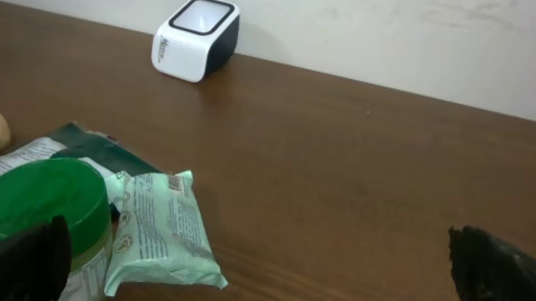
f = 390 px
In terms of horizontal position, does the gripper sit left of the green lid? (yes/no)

no

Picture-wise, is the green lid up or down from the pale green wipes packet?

up

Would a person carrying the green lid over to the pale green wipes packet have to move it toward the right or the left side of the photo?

right

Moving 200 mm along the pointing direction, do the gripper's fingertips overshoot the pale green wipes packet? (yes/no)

yes

